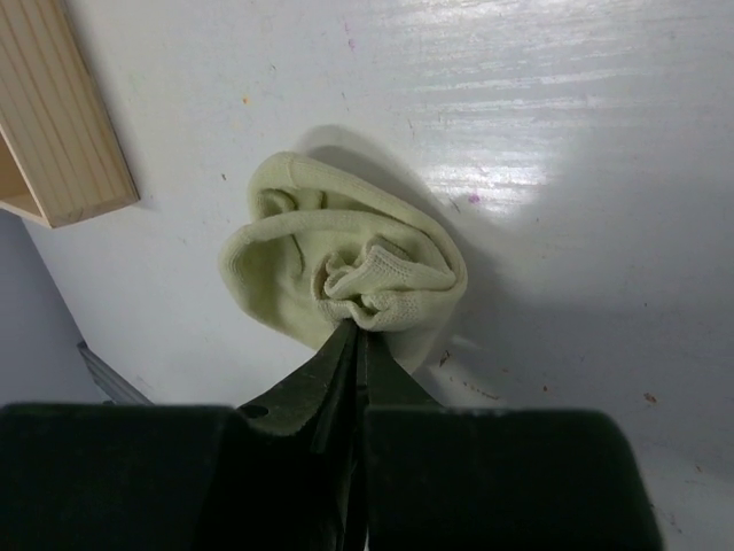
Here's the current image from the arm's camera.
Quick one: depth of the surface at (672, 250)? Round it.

9 cm

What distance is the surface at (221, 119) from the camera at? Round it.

18 cm

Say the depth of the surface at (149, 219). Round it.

28 cm

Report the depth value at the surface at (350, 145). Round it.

14 cm

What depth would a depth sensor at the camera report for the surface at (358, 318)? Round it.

13 cm

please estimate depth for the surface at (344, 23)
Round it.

12 cm

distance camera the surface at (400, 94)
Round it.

12 cm

